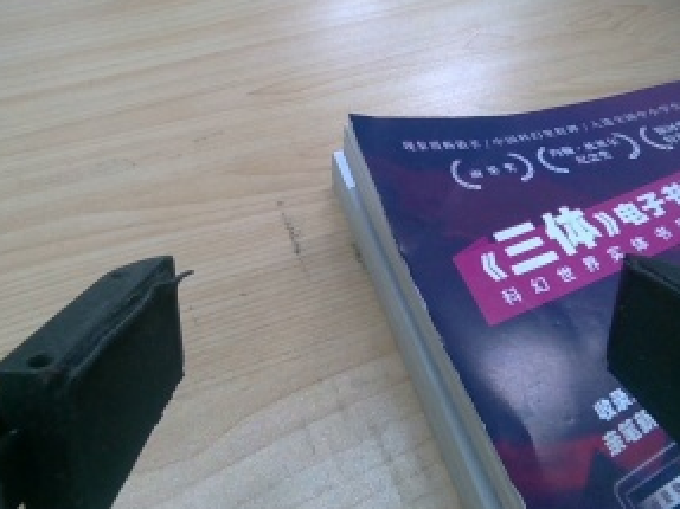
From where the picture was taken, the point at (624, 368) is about 9.4 centimetres away.
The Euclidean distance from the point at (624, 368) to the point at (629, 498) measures 4.5 centimetres.
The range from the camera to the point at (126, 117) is 24.9 centimetres.
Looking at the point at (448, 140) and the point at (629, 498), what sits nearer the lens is the point at (629, 498).
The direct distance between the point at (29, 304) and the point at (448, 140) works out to 16.3 centimetres.
